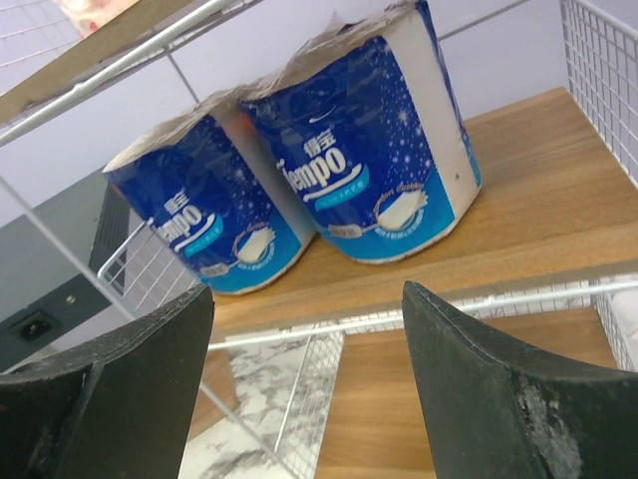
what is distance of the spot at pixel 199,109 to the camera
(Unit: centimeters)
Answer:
25.8 centimetres
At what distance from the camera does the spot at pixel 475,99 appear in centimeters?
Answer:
35.8 centimetres
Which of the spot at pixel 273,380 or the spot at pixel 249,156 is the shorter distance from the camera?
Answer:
The spot at pixel 249,156
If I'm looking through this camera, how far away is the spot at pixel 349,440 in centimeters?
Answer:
41.3 centimetres
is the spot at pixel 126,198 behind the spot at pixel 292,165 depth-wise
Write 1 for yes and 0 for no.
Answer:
1
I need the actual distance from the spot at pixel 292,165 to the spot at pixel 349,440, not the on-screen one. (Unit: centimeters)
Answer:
32.8 centimetres
